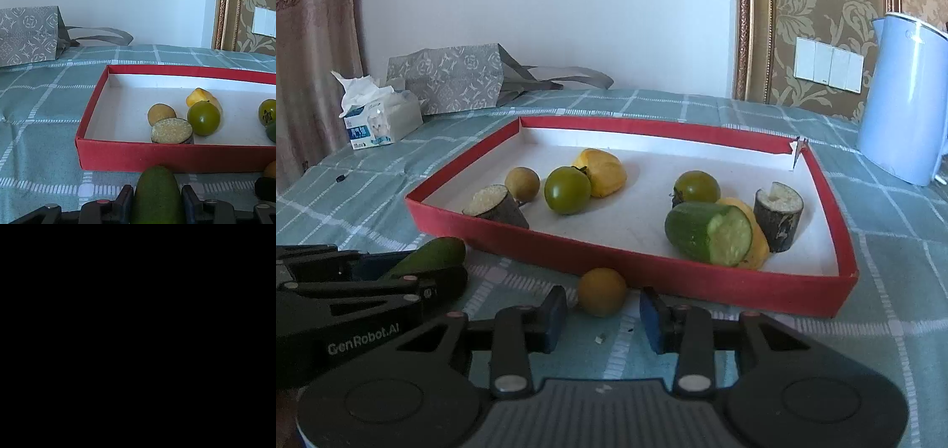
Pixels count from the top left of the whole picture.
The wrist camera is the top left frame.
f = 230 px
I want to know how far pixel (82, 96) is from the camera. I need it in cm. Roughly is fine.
~33 centimeters
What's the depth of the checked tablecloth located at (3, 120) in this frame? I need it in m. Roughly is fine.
~0.27 meters
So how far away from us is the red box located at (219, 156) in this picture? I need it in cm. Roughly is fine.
~17 centimeters
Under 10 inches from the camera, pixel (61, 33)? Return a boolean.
False
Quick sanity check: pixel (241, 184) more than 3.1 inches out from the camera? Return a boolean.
True
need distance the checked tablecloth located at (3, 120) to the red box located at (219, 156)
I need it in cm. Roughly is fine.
~26 centimeters
